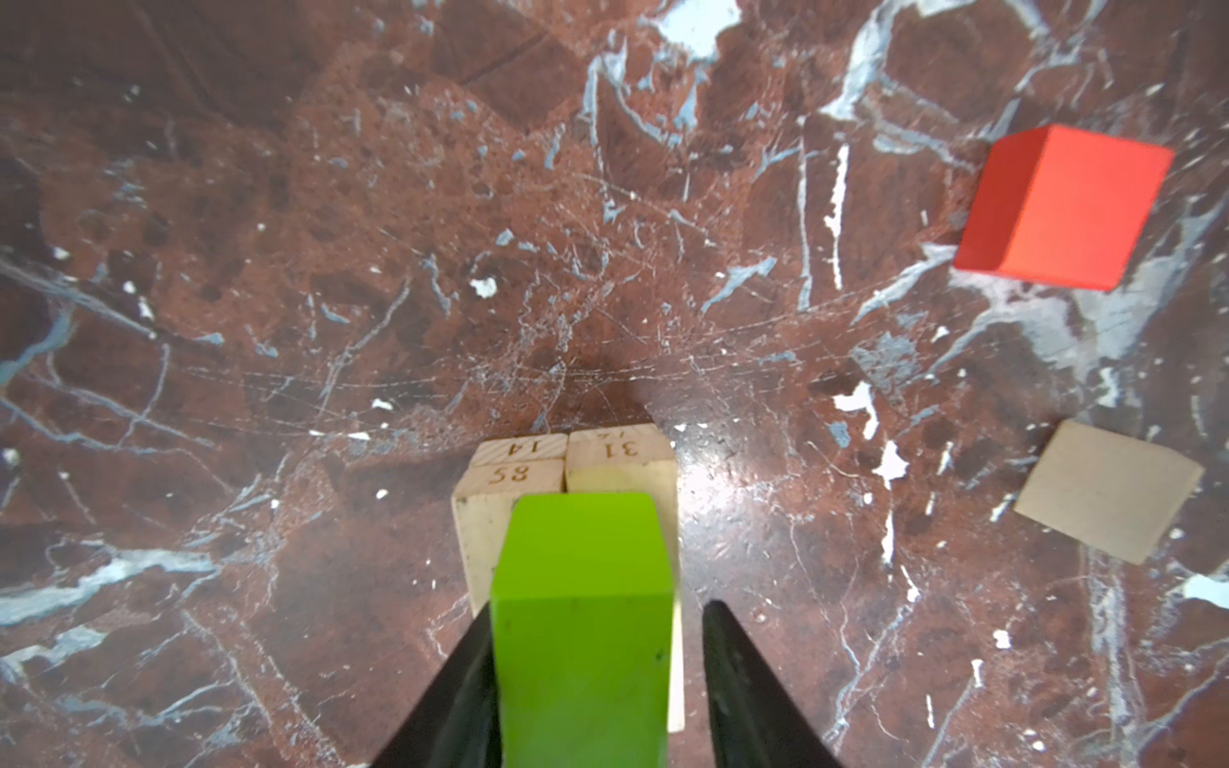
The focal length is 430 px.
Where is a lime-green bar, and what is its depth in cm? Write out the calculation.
Location: (582, 590)
Endpoints: (492, 630), (670, 630)
Size in the image = 670 - 492 = 178 px
Actual size ≈ 2.8 cm
Depth = focal length · actual size / size in the image = 430 · 2.8 / 178 = 6.8 cm
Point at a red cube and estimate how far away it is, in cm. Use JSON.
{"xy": [1069, 185], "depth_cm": 9.7}
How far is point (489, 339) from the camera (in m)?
0.115
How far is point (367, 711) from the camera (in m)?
0.146
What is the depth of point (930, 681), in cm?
15.4
